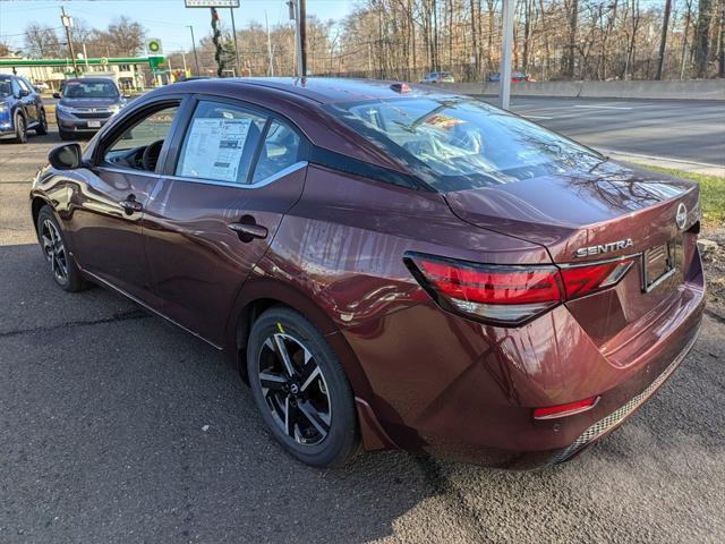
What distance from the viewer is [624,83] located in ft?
98.4

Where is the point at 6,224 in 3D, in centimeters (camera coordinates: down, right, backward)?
(-59, -447, -697)

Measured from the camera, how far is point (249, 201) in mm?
2520

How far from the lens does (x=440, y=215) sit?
1947 millimetres

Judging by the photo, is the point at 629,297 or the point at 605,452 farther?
the point at 605,452

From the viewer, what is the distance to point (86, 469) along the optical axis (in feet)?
8.34

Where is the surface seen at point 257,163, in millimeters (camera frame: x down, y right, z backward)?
(-511, -495, -2627)

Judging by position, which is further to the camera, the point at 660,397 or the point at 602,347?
the point at 660,397

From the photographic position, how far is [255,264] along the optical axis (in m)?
2.44

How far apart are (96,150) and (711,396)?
4.09 metres

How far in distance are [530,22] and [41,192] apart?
54988 mm

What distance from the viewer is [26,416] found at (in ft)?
9.68

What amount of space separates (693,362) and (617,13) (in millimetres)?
48833

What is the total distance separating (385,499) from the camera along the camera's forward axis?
2.37m

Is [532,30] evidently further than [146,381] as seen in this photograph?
Yes

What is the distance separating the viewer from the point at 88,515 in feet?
7.48

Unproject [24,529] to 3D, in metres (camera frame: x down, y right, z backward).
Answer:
(1.02, -1.34, -2.21)

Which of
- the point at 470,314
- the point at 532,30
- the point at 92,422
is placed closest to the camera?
the point at 470,314

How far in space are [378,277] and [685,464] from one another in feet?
5.74

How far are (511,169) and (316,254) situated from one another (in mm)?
943

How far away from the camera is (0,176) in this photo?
10531mm

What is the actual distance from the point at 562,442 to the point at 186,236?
1982 mm

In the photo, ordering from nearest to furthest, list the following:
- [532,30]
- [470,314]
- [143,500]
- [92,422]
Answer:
[470,314] < [143,500] < [92,422] < [532,30]
